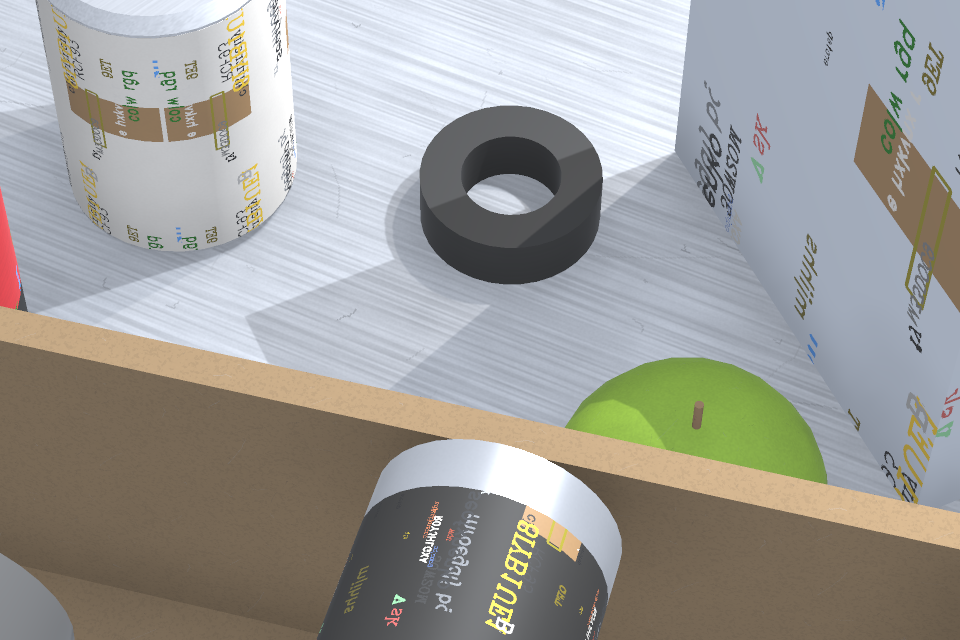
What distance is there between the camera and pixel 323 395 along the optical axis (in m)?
0.66

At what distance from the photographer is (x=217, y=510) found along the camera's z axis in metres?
0.70

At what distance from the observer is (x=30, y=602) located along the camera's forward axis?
0.66 metres

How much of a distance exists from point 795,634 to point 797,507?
0.190 ft

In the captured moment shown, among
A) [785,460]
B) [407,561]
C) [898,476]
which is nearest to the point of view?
[407,561]

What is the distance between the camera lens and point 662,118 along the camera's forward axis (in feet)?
2.84

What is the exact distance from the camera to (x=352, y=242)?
0.83 metres

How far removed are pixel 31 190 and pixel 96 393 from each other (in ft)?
0.62

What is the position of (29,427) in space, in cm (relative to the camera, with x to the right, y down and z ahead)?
(-12.0, 2.9, 69.5)

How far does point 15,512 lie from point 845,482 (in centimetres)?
24.5

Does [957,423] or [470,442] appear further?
[957,423]

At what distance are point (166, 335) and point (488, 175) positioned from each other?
4.69 inches

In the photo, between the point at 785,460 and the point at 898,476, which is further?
the point at 898,476

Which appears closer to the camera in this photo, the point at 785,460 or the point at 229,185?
the point at 785,460

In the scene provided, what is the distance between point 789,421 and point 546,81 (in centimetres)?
20.0

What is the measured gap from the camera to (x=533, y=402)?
2.621 ft

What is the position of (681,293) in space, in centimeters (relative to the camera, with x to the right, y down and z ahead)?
(6.4, -0.8, 82.4)

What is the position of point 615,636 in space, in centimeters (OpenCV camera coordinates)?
(3.7, 8.6, 70.6)

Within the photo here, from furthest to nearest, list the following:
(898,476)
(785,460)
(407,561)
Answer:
1. (898,476)
2. (785,460)
3. (407,561)

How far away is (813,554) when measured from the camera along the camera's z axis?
64.8cm

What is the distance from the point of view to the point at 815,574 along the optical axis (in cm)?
65.5

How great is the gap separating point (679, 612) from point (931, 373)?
0.342ft

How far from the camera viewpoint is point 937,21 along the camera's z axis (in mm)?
651
